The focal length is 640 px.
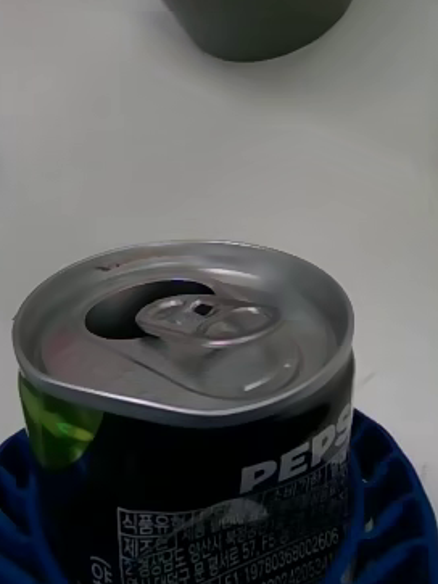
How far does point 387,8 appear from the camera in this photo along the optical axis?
478 mm

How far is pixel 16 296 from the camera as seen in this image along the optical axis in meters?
0.486

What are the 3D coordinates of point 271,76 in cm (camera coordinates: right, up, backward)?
(4.2, 17.1, -48.9)

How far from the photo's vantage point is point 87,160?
515 millimetres

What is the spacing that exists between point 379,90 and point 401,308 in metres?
0.167

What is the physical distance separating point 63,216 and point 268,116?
18.0 centimetres

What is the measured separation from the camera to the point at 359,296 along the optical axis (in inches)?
16.02

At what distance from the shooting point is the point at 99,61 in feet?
1.811

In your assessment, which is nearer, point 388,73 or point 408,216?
point 408,216

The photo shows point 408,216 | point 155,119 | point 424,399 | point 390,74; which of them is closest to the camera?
point 424,399

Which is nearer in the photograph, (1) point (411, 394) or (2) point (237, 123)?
(1) point (411, 394)

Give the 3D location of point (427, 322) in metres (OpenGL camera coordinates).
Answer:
(0.125, -0.017, -0.389)

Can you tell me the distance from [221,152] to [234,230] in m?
0.070

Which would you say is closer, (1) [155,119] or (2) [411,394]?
(2) [411,394]

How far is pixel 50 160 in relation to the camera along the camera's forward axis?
1.728 ft

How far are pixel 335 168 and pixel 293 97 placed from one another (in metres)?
0.074

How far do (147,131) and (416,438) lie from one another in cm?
30.5

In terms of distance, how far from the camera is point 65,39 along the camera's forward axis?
576 mm

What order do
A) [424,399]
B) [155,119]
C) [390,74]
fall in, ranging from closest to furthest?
[424,399], [390,74], [155,119]

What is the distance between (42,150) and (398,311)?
326 millimetres

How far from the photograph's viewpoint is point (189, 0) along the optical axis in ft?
1.428

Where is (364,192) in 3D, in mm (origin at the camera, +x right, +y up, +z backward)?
(99, 69, -431)

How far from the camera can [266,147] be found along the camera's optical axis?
0.467m
